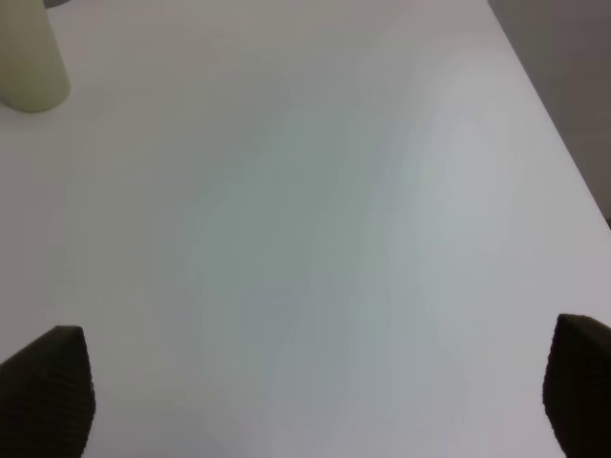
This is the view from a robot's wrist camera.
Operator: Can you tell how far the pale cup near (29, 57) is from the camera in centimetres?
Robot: 47 cm.
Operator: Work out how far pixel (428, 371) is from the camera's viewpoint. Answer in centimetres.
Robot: 38 cm.
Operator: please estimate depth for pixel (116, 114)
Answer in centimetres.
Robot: 51 cm.
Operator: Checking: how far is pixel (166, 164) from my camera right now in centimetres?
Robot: 48 cm.
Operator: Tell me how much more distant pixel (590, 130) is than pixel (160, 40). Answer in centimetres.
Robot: 41 cm.
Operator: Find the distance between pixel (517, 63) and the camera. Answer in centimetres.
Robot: 59 cm.
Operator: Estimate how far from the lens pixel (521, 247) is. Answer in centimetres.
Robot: 44 cm.
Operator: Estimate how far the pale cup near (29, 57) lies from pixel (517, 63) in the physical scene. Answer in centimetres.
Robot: 45 cm.
